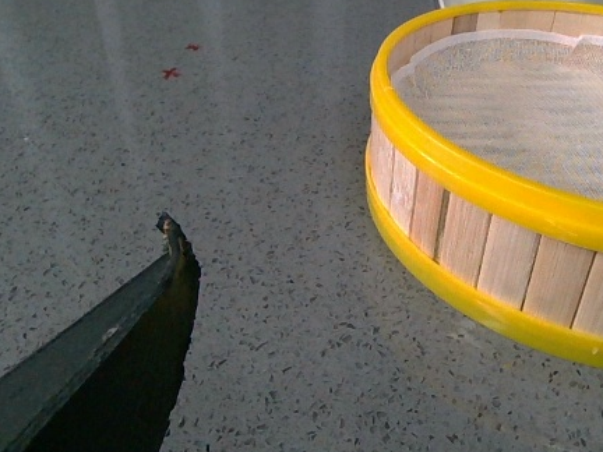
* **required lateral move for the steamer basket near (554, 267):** right
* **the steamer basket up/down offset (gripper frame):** down: 6.0 cm
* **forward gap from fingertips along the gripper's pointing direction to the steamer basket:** 6.5 cm
